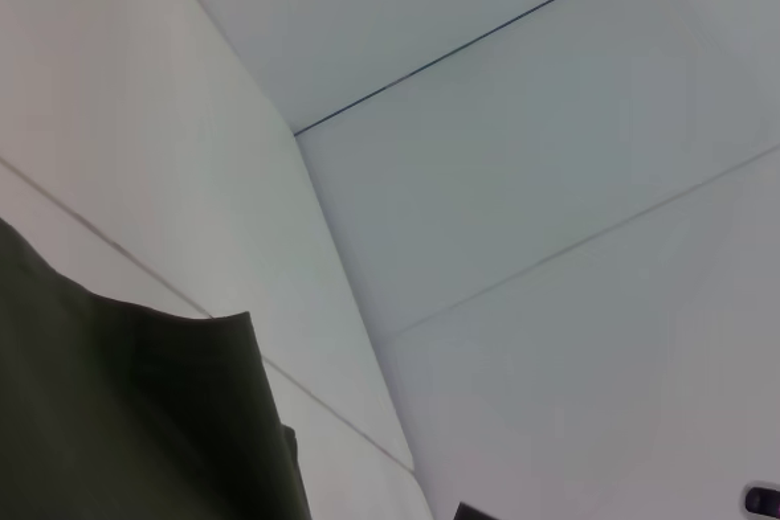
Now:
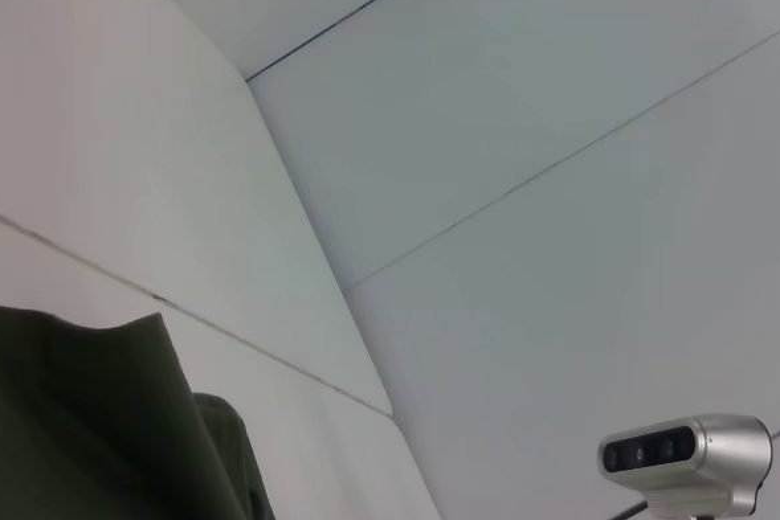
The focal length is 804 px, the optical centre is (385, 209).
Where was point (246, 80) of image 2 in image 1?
[295, 133]
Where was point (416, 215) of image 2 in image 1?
[450, 275]
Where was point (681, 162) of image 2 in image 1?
[716, 243]
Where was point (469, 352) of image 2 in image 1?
[495, 415]
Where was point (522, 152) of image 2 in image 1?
[558, 223]
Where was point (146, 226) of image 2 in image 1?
[208, 254]
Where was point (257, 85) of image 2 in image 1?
[305, 139]
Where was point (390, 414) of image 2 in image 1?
[412, 470]
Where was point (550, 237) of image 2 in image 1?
[582, 307]
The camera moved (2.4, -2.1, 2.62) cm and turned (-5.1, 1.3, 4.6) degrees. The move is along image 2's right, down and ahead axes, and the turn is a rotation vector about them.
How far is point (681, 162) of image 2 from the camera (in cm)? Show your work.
In image 1: (716, 243)
Lens distortion: small
Without the rotation = (716, 243) rotated by (5.1, -1.3, -4.6) degrees = (694, 146)
Shift in y = 146 - 162 = -16 px
Pixels from centre = 146 - 209 = -63 px
Depth = (focal length * move down - pixels from centre * move ahead) / shift = (804 * (-2.1) - (-63) * 2.62) / (-16) = (-1688.4 - (-165.06)) / (-16) = -1523.34 / (-16) = 95.2 cm
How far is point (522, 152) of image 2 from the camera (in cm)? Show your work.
In image 1: (558, 223)
Lens distortion: small
Without the rotation = (558, 223) rotated by (5.1, -1.3, -4.6) degrees = (537, 138)
Shift in x = 537 - 522 = 15 px
Pixels from centre = 537 - 385 = 152 px
Depth = (focal length * move right - pixels from centre * move ahead) / shift = (804 * 2.4 - 152 * 2.62) / 15 = (1929.6 - 398.24) / 15 = 1531.36 / 15 = 102.1 cm
